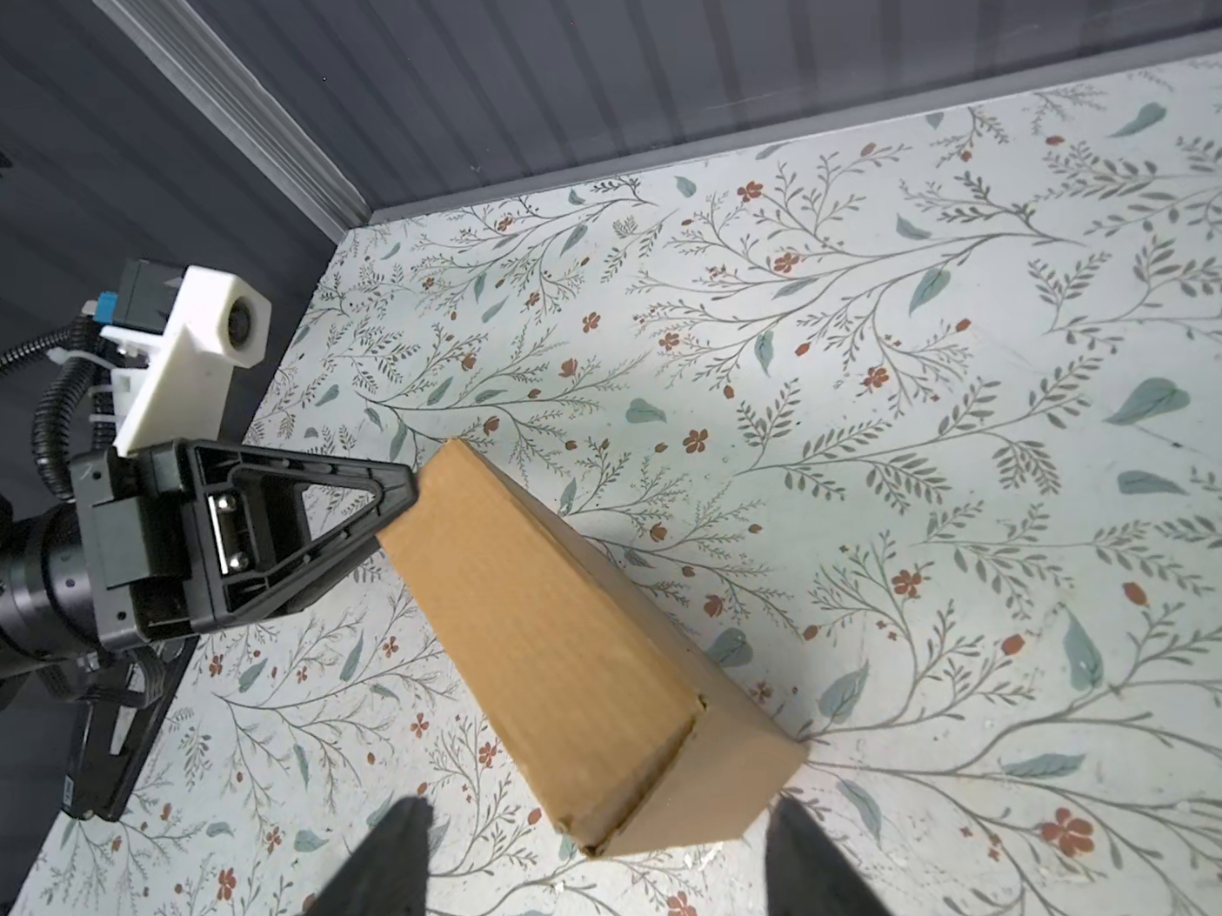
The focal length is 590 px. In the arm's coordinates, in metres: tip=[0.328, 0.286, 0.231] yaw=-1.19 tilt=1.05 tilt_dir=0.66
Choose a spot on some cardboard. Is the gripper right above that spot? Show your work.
Cardboard: pixel (653, 759)
Where the gripper would land: (800, 841)
Gap right in the picture ≈ -0.012 m
Gap up in the picture ≈ 0.017 m
Picture right, in the arm's axes = (cos(yaw), sin(yaw)) = (cos(-1.19), sin(-1.19)) = (0.372, -0.928)
Picture up, in the arm's axes = (-sin(yaw), cos(yaw)) = (0.928, 0.372)
Move = gap right × picture right + gap up × picture up = -0.012 × (0.372, -0.928) + 0.017 × (0.928, 0.372) = (0.011, 0.017) m
Target = tip + move = (0.328, 0.286) + (0.011, 0.017) = (0.339, 0.303) m
Distance to move = √(0.011² + 0.017²) = 0.02025 m
Lined up (within 0.02 m)? 0.02025 ≥ 0.02, so no
